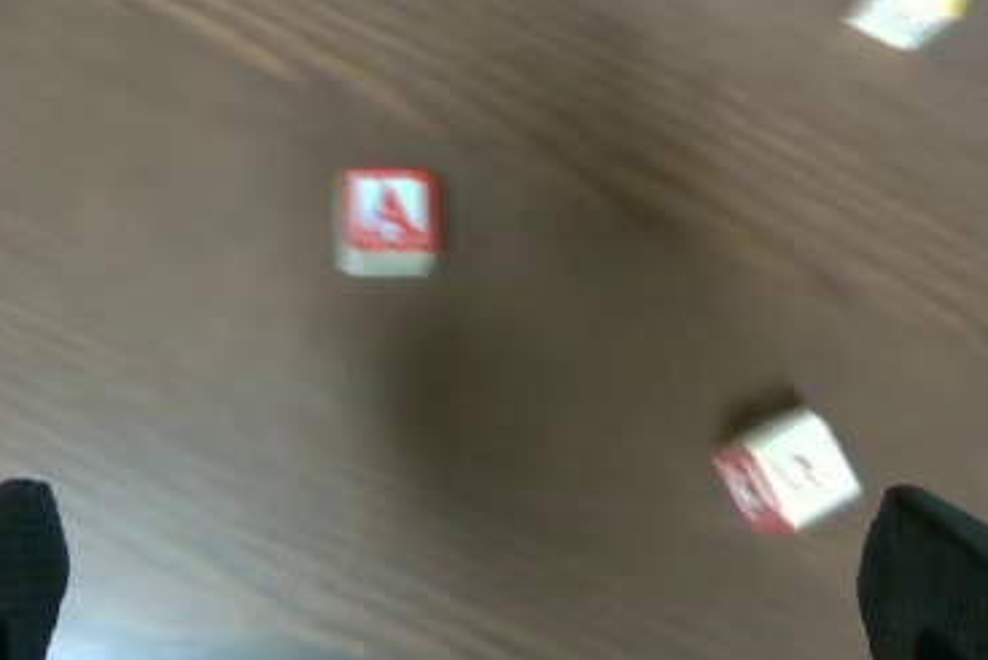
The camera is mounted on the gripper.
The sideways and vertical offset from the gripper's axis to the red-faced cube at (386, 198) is 2.4 cm to the left and 5.3 cm down.
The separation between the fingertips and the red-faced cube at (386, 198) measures 21.2 cm.
